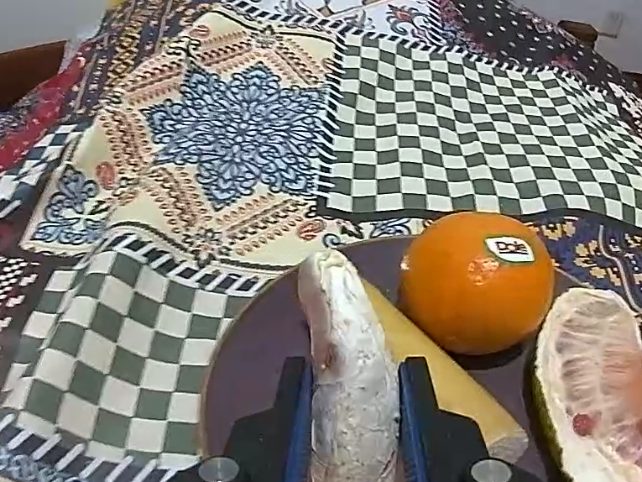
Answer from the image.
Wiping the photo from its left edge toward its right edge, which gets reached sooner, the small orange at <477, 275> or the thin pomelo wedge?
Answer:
the small orange
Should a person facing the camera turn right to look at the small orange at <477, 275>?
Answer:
no
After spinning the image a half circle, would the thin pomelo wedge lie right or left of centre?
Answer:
left
